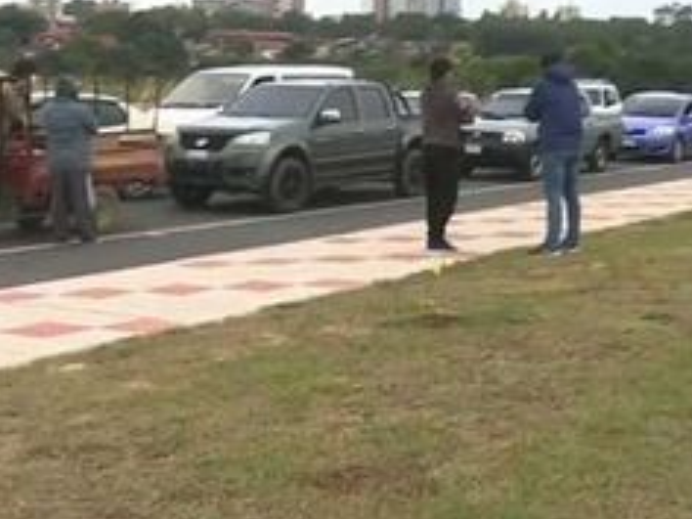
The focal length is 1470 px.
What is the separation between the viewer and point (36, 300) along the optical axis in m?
11.0

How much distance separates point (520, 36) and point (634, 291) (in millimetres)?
43225

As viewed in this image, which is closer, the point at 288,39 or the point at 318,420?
the point at 318,420

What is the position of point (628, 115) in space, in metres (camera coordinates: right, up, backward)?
(6.17, 3.13, -31.60)

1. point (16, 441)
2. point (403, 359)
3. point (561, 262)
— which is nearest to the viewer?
point (16, 441)

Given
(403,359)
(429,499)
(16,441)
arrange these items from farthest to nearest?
(403,359)
(16,441)
(429,499)

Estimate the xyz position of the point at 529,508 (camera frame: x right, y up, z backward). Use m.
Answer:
(0.62, -0.84, -4.94)

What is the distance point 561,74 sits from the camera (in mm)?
12979

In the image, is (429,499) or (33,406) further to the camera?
(33,406)

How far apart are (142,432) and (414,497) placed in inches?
56.2

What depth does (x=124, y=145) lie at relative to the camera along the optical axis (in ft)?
60.8

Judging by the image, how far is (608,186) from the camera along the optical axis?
24156 mm

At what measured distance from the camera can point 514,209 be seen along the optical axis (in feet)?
61.7

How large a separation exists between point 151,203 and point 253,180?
89.8 inches

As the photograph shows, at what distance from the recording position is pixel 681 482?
17.4 feet

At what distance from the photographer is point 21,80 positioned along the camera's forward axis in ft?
48.9

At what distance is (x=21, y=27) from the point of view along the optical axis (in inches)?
1406

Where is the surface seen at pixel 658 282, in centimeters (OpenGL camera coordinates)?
(225, -17, -1048)

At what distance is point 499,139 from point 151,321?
14706mm

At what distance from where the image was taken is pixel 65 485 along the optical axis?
5309mm

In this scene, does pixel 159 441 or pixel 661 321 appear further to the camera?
pixel 661 321

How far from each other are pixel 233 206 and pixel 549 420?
44.5 feet

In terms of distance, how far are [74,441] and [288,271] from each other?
6817mm
